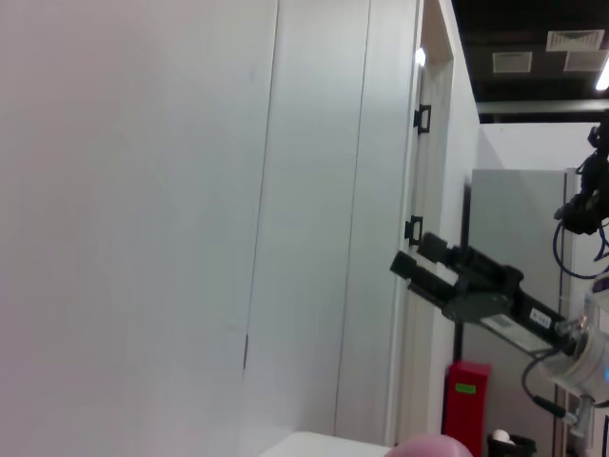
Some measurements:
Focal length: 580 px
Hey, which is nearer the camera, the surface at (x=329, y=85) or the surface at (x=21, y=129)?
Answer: In the depth comparison of the surface at (x=329, y=85) and the surface at (x=21, y=129), the closer one is the surface at (x=21, y=129).
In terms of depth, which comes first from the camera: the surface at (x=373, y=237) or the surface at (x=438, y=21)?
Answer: When the surface at (x=373, y=237) and the surface at (x=438, y=21) are compared by distance to the camera, the closer is the surface at (x=373, y=237).
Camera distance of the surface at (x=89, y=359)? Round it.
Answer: The photo places the surface at (x=89, y=359) at a depth of 47 centimeters.
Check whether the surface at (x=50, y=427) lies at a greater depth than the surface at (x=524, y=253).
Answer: no
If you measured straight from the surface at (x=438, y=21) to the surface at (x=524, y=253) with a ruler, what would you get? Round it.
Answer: The direct distance between the surface at (x=438, y=21) and the surface at (x=524, y=253) works out to 91 centimeters.
